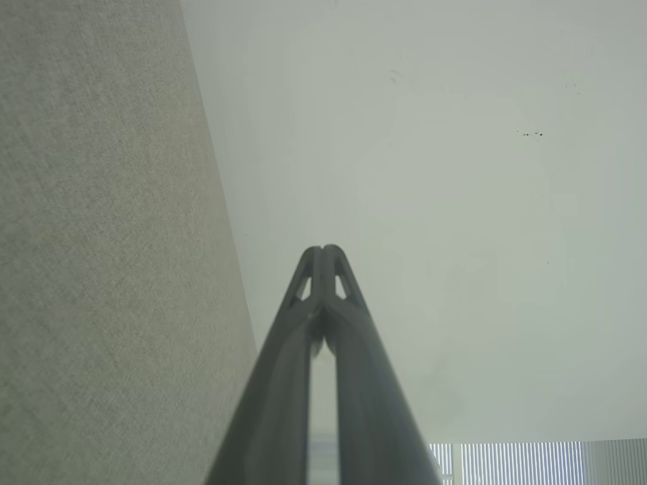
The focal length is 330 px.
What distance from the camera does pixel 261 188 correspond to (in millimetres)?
632

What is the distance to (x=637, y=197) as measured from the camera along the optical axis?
56.2 cm

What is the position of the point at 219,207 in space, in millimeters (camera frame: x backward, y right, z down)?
(-367, -114, -40)

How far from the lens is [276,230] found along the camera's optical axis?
0.685 m

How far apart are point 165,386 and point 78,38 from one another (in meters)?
0.238

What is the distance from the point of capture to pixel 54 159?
16.3 cm

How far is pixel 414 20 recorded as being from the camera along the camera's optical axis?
0.462 metres

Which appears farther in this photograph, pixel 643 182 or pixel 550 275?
pixel 550 275

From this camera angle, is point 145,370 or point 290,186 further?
point 290,186

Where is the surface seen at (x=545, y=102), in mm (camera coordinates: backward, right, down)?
(-506, 361, -228)

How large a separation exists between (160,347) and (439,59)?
526 mm

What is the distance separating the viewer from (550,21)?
0.448 meters

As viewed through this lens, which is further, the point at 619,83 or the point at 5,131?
the point at 619,83

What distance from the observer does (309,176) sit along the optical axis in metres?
0.614

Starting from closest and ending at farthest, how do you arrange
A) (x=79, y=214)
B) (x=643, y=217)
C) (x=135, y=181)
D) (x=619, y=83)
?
(x=79, y=214)
(x=135, y=181)
(x=619, y=83)
(x=643, y=217)

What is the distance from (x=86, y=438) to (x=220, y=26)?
20.76 inches

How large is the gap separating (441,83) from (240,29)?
12.64 inches

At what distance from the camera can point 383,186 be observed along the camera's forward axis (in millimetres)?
614

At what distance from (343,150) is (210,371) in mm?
408

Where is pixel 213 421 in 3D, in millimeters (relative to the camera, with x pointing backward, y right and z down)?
(-348, -112, 184)

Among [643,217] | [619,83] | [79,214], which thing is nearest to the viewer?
[79,214]

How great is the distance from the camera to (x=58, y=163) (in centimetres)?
16.6

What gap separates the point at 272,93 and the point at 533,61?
412 millimetres
